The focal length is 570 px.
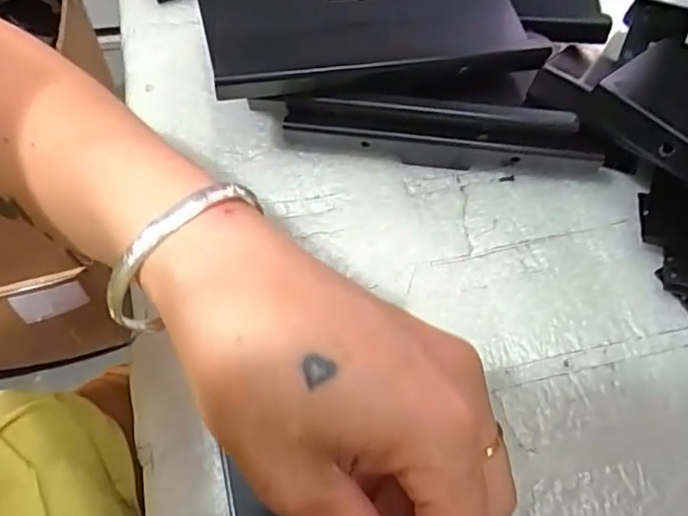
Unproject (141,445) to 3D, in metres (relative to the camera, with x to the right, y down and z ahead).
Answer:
(-0.088, 0.082, 0.249)

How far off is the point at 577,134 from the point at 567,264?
0.066 metres

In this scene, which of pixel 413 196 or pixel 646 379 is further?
pixel 413 196

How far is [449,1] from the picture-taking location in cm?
32.0

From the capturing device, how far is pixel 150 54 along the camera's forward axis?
366mm

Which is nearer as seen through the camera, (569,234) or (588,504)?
(588,504)

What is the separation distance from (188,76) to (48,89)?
18.1 cm

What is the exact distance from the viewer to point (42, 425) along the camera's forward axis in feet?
1.070

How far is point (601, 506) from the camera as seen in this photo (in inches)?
9.39

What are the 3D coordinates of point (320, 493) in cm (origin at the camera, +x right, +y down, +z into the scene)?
(-0.6, 6.2, 15.0)

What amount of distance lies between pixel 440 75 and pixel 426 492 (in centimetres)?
21.1

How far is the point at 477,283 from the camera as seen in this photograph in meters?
0.286

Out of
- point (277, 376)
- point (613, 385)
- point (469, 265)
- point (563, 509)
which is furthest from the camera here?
point (469, 265)

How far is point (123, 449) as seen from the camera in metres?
0.364

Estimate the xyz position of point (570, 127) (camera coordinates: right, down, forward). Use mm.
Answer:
(114, -66, 287)

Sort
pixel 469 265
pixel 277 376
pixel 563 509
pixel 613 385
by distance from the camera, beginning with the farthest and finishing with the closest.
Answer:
pixel 469 265 → pixel 613 385 → pixel 563 509 → pixel 277 376

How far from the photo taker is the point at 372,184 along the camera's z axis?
1.024ft

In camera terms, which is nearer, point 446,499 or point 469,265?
point 446,499

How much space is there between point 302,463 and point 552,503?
0.144 meters

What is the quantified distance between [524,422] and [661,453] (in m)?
0.060

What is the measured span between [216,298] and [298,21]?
0.656 ft

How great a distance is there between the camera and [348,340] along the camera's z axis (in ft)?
0.470

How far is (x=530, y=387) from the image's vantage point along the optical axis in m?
0.262
